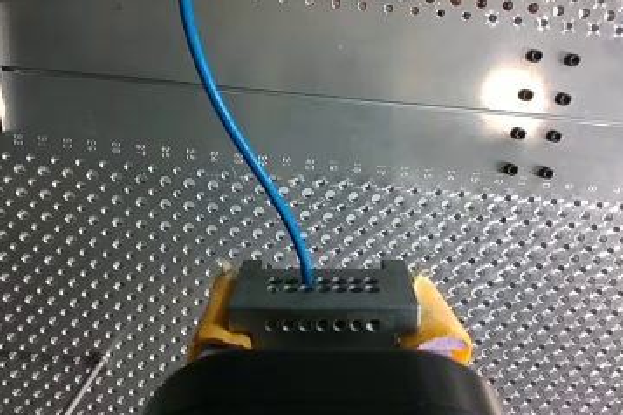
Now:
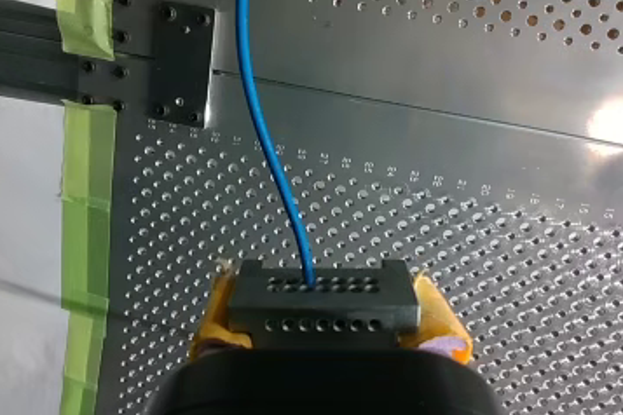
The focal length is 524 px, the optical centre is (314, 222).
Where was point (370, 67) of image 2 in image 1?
[172, 48]
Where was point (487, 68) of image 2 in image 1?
[290, 41]
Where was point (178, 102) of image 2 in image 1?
out of view
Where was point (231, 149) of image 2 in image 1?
[38, 150]
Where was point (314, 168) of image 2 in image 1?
[133, 161]
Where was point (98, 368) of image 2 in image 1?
out of view
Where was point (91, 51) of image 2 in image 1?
out of view
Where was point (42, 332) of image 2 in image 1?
out of view
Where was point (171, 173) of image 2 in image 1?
out of view
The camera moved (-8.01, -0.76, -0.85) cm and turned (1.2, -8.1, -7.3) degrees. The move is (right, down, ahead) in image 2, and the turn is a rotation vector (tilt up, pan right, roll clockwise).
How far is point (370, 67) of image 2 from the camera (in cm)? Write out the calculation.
Same point in image 1: (172, 48)
Lens distortion: small
With the camera's turn undone = (172, 48) rotated by (-1.2, 8.1, 7.3) degrees = (271, 53)
Parallax in x = 271 - 370 = -99 px
Pixels from centre = 271 - 314 = -43 px
Depth = (focal length * move right - pixels from centre * move ahead) / parallax = (524 * (-8.01) - (-43) * (-0.85)) / (-99) = (-4197.24 - 36.55) / (-99) = -4233.79 / (-99) = 42.8 cm
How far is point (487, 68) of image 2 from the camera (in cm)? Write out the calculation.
Same point in image 1: (290, 41)
Lens distortion: small
With the camera's turn undone = (290, 41) rotated by (-1.2, 8.1, 7.3) degrees = (387, 55)
Parallax in x = 387 - 487 = -100 px
Pixels from centre = 387 - 314 = 73 px
Depth = (focal length * move right - pixels from centre * move ahead) / parallax = (524 * (-8.01) - 73 * (-0.85)) / (-100) = (-4197.24 - (-62.05)) / (-100) = -4135.19 / (-100) = 41.4 cm
